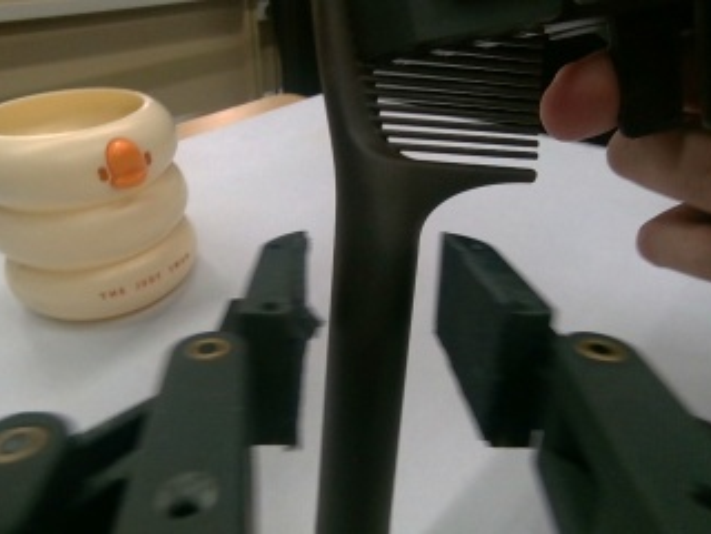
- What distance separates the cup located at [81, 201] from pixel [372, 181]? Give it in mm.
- 175 mm
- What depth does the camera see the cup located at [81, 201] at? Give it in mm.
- 206 mm
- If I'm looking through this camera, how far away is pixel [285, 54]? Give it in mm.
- 1441 mm
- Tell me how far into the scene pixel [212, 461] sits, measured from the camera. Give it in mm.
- 53 mm
